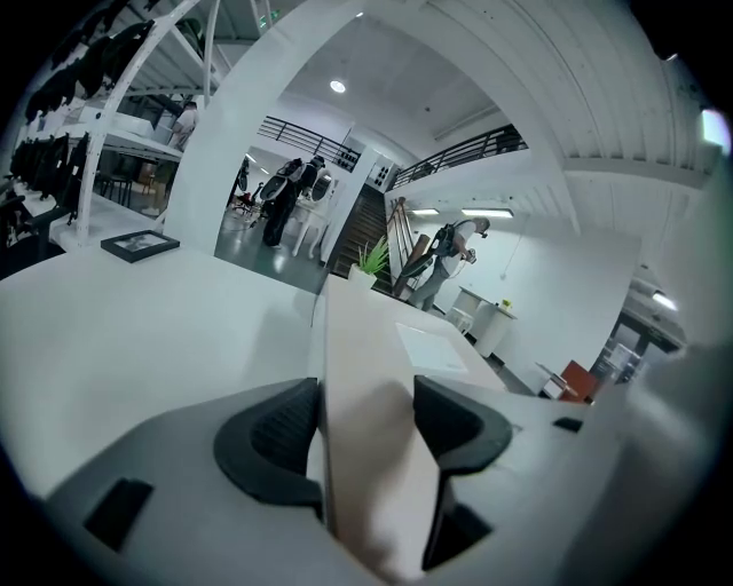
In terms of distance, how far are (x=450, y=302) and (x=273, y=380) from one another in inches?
152.53

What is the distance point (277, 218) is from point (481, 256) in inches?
153.52

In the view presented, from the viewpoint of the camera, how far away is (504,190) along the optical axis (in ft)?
7.131

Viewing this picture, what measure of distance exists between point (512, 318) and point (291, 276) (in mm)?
3127

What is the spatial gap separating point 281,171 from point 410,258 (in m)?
2.642

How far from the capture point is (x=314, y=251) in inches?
128.23

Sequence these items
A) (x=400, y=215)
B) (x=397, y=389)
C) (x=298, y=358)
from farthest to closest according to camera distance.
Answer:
(x=400, y=215), (x=298, y=358), (x=397, y=389)

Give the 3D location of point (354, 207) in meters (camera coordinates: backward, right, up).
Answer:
(-2.547, -0.173, 1.347)

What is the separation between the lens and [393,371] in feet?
0.363

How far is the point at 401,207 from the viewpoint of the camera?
177.66 inches

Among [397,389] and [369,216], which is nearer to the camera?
[397,389]

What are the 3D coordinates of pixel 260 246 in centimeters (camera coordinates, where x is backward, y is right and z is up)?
(-251.9, -171.0, 76.3)

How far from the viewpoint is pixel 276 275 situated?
6.417 feet

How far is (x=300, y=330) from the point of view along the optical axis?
0.291m

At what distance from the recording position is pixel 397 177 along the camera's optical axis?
237.44 inches

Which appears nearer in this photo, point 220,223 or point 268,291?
point 268,291

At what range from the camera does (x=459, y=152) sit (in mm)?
3009
